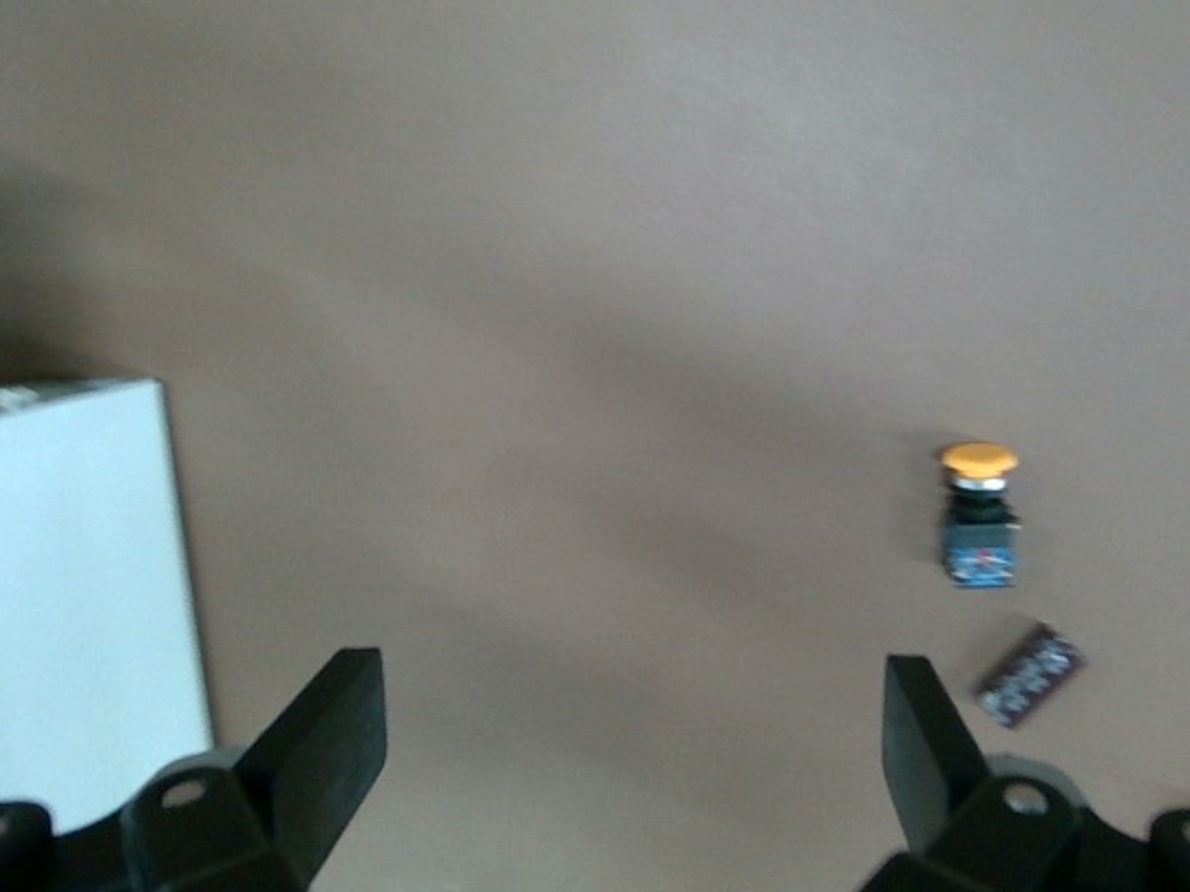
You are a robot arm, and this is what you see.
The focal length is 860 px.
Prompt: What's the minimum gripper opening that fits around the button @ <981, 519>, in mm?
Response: Probably around 40 mm.

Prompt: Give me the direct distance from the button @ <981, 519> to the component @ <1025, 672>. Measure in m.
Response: They're about 0.101 m apart.

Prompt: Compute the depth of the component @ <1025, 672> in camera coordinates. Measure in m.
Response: Estimated at 0.510 m.

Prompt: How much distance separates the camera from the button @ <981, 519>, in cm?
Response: The button @ <981, 519> sits about 49.4 cm away.

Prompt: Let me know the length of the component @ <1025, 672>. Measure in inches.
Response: Best guess, 2.5 in.

